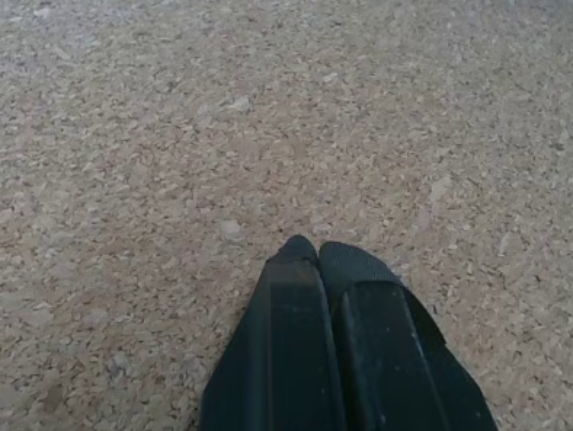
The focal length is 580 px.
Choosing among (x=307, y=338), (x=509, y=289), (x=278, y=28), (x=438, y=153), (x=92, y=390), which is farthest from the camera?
(x=278, y=28)

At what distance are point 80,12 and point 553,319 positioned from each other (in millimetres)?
134

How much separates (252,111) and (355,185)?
0.101 ft

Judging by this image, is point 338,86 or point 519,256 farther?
point 338,86

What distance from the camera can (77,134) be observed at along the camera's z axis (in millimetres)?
123

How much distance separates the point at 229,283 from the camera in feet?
0.34

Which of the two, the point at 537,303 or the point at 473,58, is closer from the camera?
the point at 537,303

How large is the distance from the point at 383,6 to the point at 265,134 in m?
0.07

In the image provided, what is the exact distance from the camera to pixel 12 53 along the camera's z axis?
0.450 feet

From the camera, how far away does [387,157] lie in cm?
12.9

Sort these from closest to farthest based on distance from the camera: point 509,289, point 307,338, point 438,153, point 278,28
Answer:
point 307,338
point 509,289
point 438,153
point 278,28

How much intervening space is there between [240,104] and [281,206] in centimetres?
3.1

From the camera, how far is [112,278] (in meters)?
0.10

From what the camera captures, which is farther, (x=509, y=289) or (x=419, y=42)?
(x=419, y=42)

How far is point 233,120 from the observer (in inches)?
5.14

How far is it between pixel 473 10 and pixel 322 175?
8.6cm

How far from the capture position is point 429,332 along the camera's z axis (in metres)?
0.08

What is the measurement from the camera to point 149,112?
12.9 centimetres

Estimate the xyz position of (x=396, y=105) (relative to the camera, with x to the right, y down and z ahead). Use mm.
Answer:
(27, -27, 140)

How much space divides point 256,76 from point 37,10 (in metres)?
0.06

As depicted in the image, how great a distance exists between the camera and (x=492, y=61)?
0.513 ft

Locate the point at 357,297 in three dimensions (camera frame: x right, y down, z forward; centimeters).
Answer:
(0.9, 1.1, 7.7)

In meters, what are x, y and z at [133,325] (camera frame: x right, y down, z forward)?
(-0.026, 0.019, 0.098)
